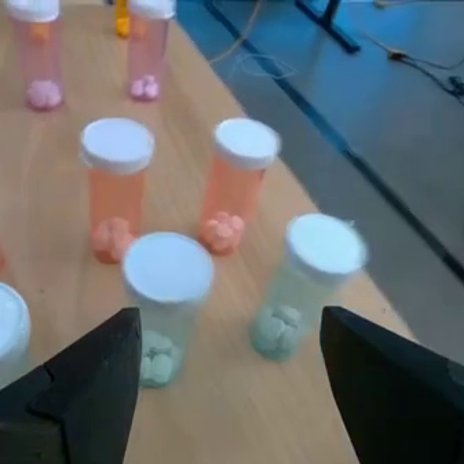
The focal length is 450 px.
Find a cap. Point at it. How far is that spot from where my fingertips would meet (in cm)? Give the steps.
Where the fingertips would meet: at (239, 323), depth ≈ 10.9 cm
Cap: at (247, 139), depth ≈ 18.2 cm
Ahead = object depth − fingertip depth = 18.2 − 10.9 = 7.3 cm
Right of the fingertips ≈ 1.0 cm
Down from the fingertips ≈ -6.2 cm
Distance = √(ahead² + right² + down²) = √(7.3² + 1.0² + (-6.2)²) = 9.6 cm
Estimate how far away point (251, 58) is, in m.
2.552
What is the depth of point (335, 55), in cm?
272.9
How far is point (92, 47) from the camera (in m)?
0.332
